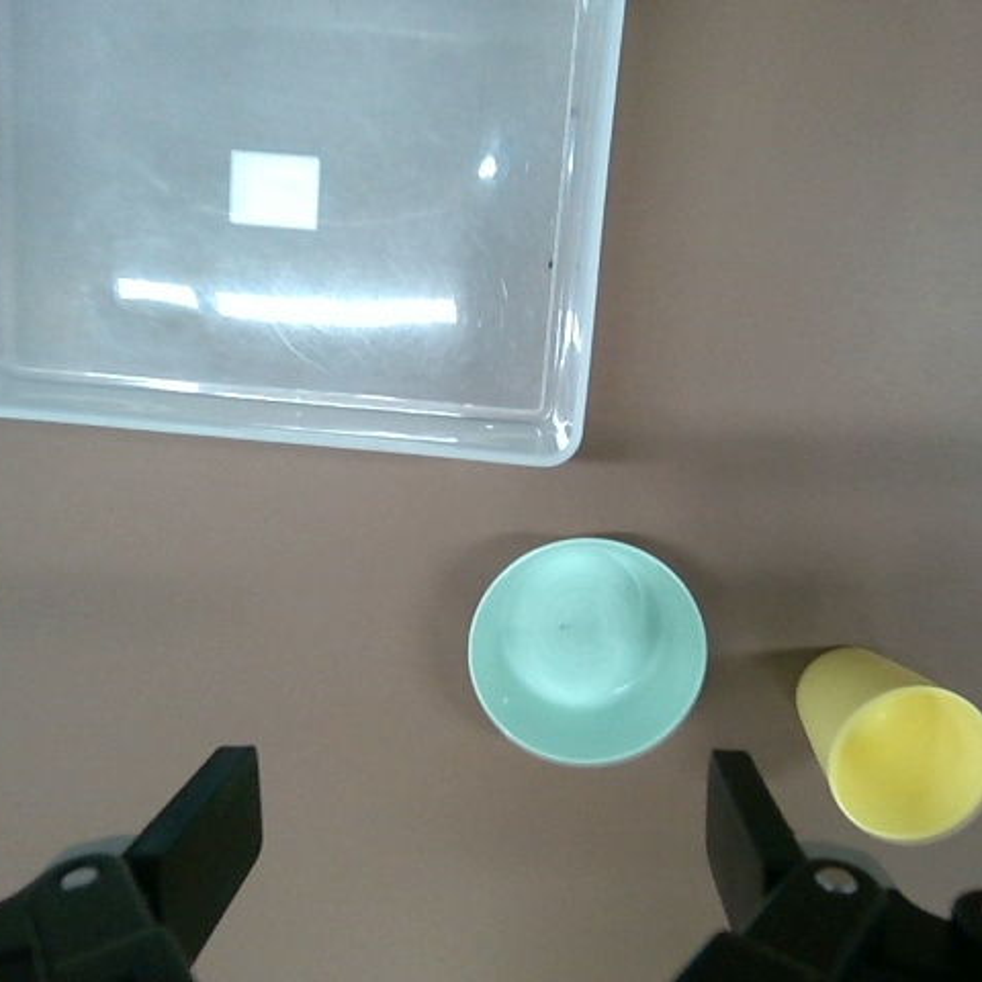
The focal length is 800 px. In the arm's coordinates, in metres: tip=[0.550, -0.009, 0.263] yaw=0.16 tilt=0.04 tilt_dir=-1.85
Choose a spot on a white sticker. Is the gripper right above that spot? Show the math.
White sticker: at (273, 185)
Going straight down, the gripper lands at: (520, 561)
Error right in the picture ≈ -0.122 m
Error up in the picture ≈ 0.196 m
Picture right, in the arm's axes = (cos(yaw), sin(yaw)) = (cos(0.16), sin(0.16)) = (0.987, 0.159)
Picture up, in the arm's axes = (-sin(yaw), cos(yaw)) = (-0.159, 0.987)
Move = error right × picture right + error up × picture up = -0.122 × (0.987, 0.159) + 0.196 × (-0.159, 0.987) = (-0.152, 0.174) m
Target = tip + move = (0.550, -0.009) + (-0.152, 0.174) = (0.398, 0.165) m
Length of the move = √((-0.152)² + 0.174²) = 0.231 m
Lined up (within 0.02 m)? 0.231 ≥ 0.02, so no
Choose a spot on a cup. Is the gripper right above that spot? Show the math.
Cup: at (905, 751)
Going straight down, the gripper lands at: (520, 561)
Error right in the picture ≈ 0.200 m
Error up in the picture ≈ -0.104 m
Picture right, in the arm's axes = (cos(yaw), sin(yaw)) = (cos(0.16), sin(0.16)) = (0.987, 0.159)
Picture up, in the arm's axes = (-sin(yaw), cos(yaw)) = (-0.159, 0.987)
Move = error right × picture right + error up × picture up = 0.200 × (0.987, 0.159) + (-0.104) × (-0.159, 0.987) = (0.214, -0.071) m
Target = tip + move = (0.550, -0.009) + (0.214, -0.071) = (0.764, -0.080) m
Length of the move = √(0.214² + (-0.071)²) = 0.225 m
Lined up (within 0.02 m)? 0.225 ≥ 0.02, so no
